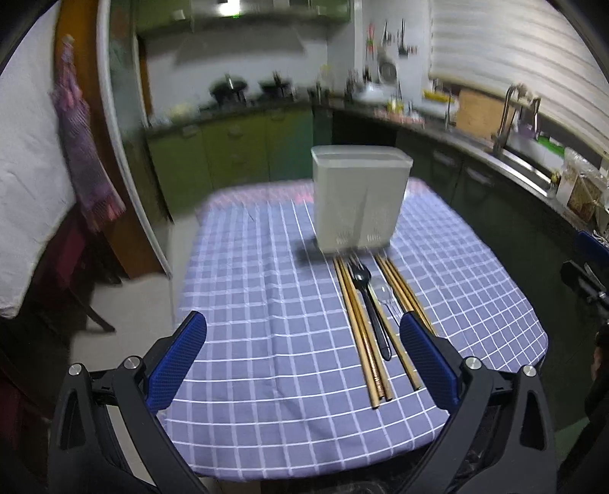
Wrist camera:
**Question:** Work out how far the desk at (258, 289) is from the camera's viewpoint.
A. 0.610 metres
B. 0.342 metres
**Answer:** B

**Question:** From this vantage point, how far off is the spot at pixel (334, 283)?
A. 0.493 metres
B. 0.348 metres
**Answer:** B

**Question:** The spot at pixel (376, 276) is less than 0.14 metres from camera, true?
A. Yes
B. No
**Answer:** B

